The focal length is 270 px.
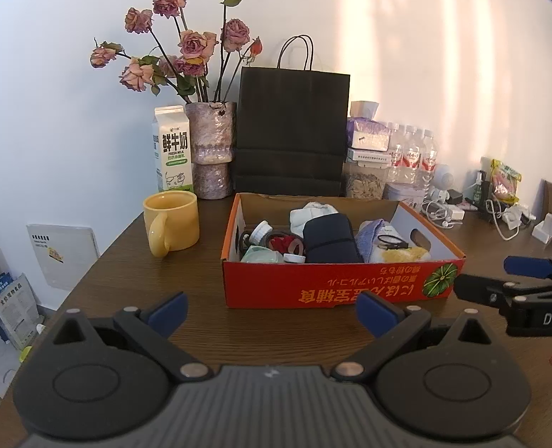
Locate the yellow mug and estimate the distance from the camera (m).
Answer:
(172,222), 0.396 m

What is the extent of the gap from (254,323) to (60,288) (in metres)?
1.201

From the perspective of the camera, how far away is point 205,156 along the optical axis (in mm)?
592

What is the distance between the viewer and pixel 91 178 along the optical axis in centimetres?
72.9

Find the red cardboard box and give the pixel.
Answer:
[310,286]

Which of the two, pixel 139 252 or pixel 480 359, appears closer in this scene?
pixel 480 359

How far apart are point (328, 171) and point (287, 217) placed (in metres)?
0.194

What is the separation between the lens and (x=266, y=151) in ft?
1.994

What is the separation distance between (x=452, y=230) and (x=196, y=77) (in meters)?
0.712

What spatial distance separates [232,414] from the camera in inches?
1.69

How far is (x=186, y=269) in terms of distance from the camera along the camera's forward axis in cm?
38.0

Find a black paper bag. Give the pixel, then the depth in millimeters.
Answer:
(293, 133), 590 millimeters

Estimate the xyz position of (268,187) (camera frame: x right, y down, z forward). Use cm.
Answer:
(-1.7, -8.8, 64.3)

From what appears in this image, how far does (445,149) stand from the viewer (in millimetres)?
711

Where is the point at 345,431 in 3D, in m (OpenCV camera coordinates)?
(0.014, 0.040, 0.038)

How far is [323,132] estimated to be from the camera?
584 millimetres

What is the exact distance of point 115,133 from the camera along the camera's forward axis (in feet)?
2.210

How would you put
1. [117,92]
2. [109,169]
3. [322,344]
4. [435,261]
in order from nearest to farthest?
[322,344], [435,261], [117,92], [109,169]
